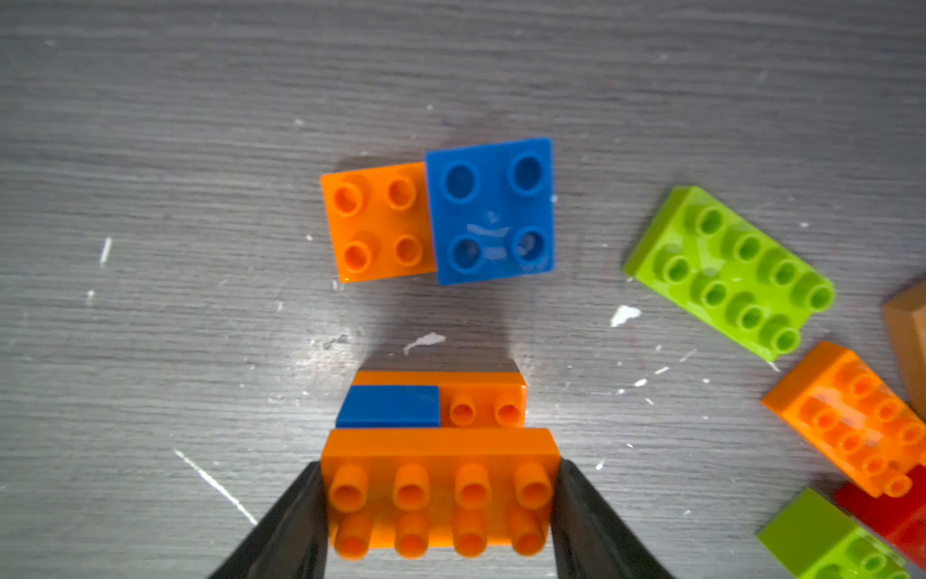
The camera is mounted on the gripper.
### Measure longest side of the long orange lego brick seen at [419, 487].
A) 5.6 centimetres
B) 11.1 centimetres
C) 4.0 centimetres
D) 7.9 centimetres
A

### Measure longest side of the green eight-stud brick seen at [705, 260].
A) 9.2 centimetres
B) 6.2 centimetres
B

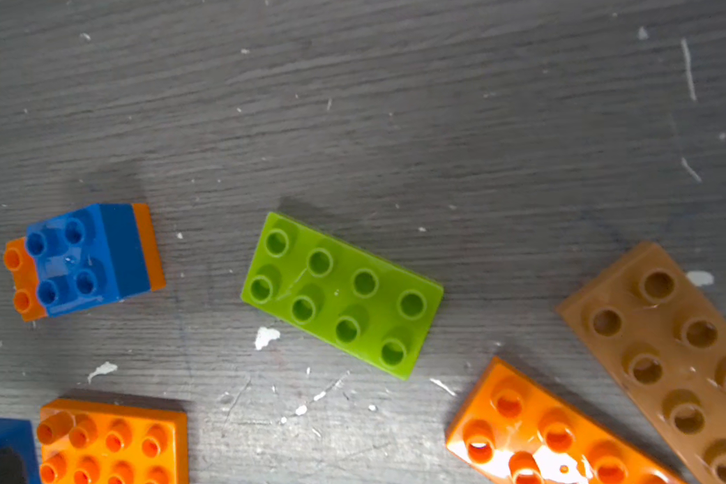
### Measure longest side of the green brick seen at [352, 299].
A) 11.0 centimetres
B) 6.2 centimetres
B

